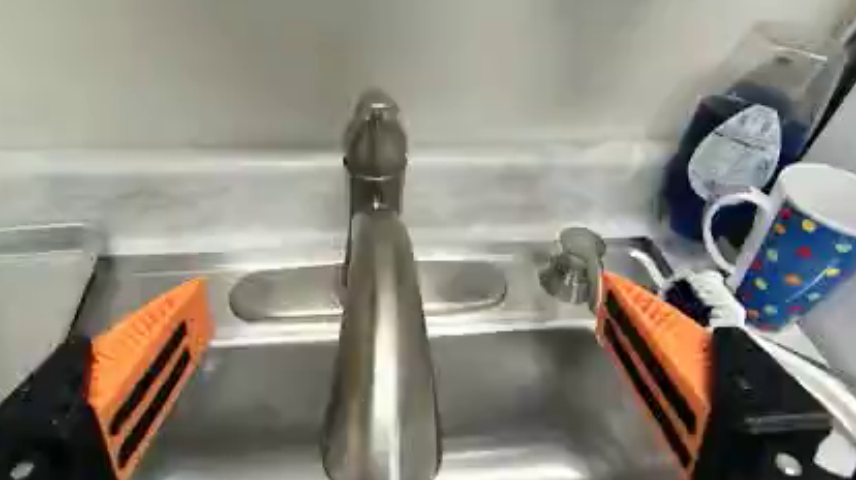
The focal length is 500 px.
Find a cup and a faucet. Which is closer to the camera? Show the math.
Cup: pixel (823, 220), depth ≈ 37.7 cm
Faucet: pixel (383, 421), depth ≈ 20.3 cm
Compare the depths: 20.3 < 37.7
Closer: faucet
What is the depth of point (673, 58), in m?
0.474
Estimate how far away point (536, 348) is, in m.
0.478
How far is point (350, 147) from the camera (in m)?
0.361
